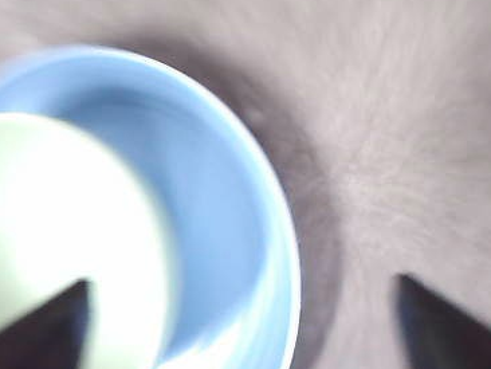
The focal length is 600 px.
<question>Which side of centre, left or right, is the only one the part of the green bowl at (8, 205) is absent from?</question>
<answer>right</answer>
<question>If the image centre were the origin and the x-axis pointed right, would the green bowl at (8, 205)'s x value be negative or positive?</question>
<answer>negative</answer>
